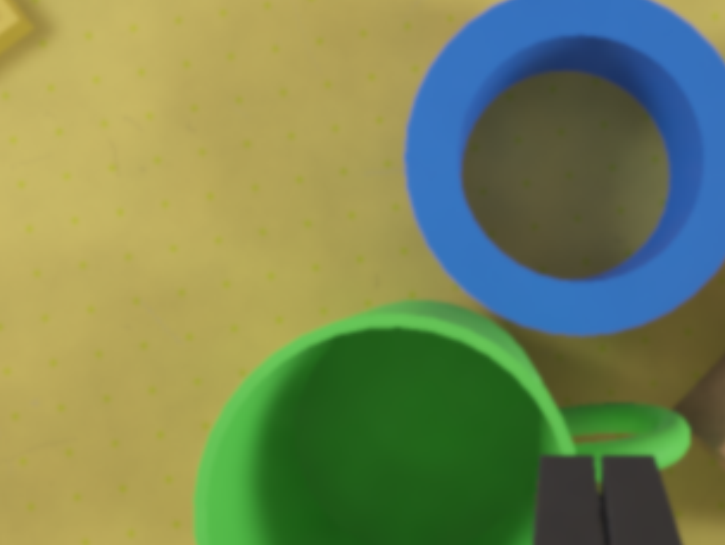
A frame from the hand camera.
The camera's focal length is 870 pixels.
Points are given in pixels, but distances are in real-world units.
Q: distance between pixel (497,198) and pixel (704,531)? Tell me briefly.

Roughly 141 millimetres.

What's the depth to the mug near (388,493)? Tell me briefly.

309 millimetres, roughly.

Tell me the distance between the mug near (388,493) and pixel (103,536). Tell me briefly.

That's roughly 100 millimetres.

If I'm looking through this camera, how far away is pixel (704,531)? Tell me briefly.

That's 297 millimetres.

